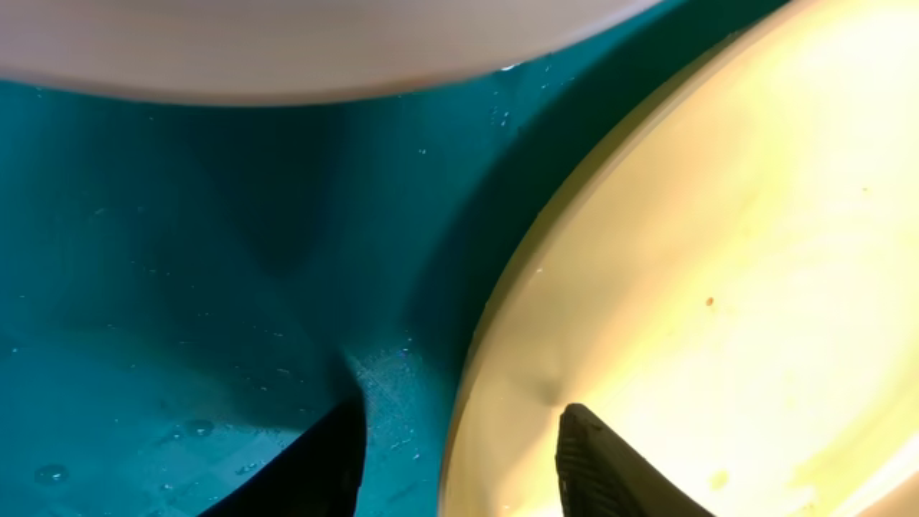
**Determine the left-right offset of the spot at 171,259 from the fingertips.**
4.6 cm to the left

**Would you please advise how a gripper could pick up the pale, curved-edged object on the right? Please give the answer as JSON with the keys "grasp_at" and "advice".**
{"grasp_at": "the curved rim", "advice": "Place one finger on each side of the rim, close gently, and lift slowly in case the surface is slippery."}

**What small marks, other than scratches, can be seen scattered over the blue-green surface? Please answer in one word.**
Droplets

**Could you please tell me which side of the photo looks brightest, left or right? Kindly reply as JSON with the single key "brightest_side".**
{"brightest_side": "right"}

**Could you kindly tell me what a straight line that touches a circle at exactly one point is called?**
A tangent

